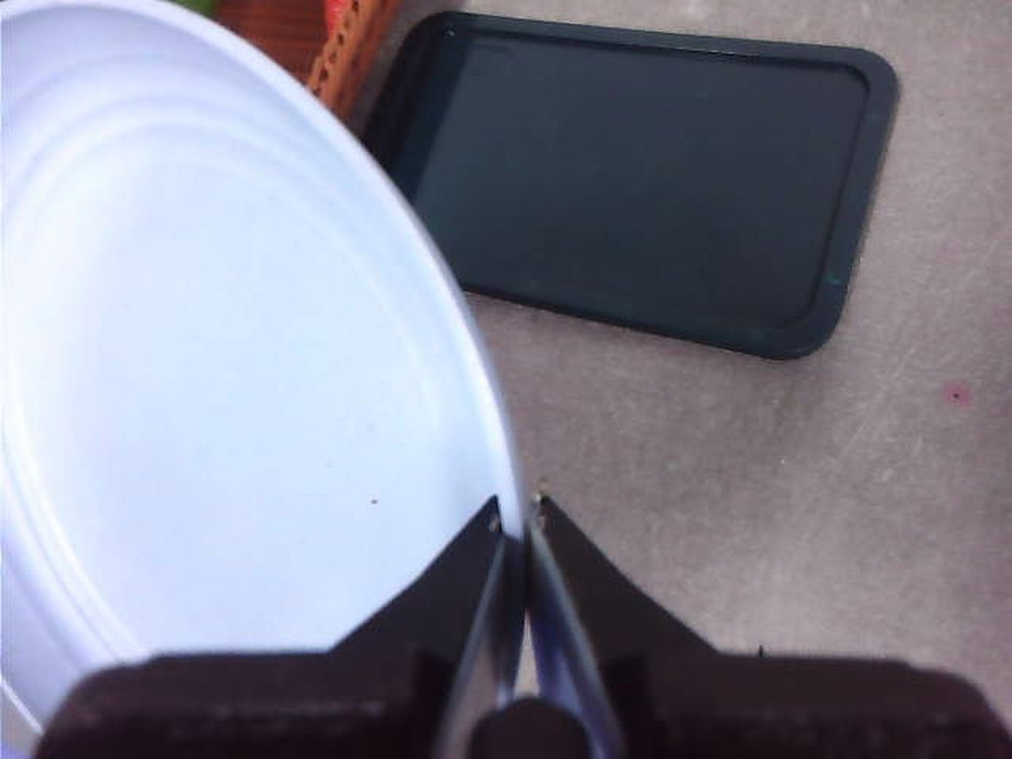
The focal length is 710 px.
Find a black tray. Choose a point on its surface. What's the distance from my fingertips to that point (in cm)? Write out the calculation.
Where the fingertips would meet: at (518, 514), depth ~ 13.4 cm
Black tray: at (644, 181), depth ~ 36.0 cm
Ahead = object depth - fingertip depth = 36.0 - 13.4 = 22.6 cm
Right of the fingertips ~ 6.4 cm
Down from the fingertips ~ -12.5 cm
Total distance = sqrt(ahead**2 + right**2 + down**2) = sqrt(22.6**2 + 6.4**2 + (-12.5)**2) = 26.6 cm
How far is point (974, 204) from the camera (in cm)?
31.9
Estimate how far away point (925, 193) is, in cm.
32.6
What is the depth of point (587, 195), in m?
0.366
